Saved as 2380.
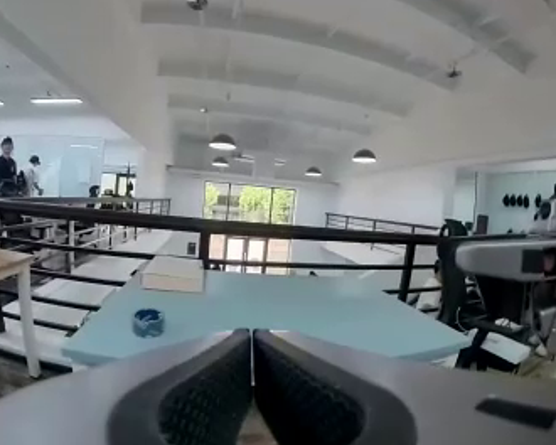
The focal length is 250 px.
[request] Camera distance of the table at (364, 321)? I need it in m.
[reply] 0.86 m from the camera.
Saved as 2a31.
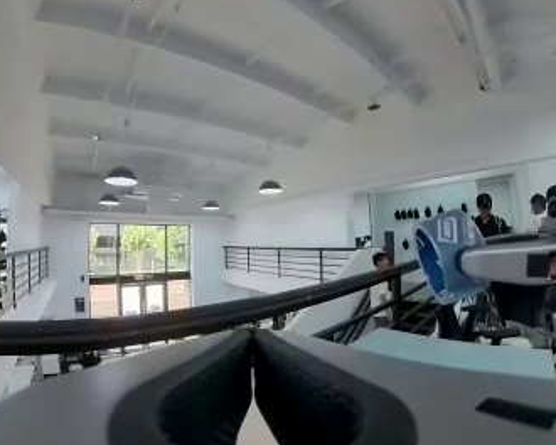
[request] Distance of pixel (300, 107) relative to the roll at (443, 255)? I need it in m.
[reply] Around 4.87 m, point to point.
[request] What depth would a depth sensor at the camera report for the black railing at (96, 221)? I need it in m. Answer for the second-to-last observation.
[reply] Estimated at 1.16 m.
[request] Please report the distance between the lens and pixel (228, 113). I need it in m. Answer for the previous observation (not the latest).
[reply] Around 5.60 m.
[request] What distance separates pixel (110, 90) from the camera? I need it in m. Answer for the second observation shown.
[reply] 3.24 m from the camera.
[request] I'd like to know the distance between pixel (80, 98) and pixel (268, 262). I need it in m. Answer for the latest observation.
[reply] About 5.09 m, straight-line.
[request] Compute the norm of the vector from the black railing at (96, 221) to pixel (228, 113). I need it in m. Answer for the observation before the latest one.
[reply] 5.13 m
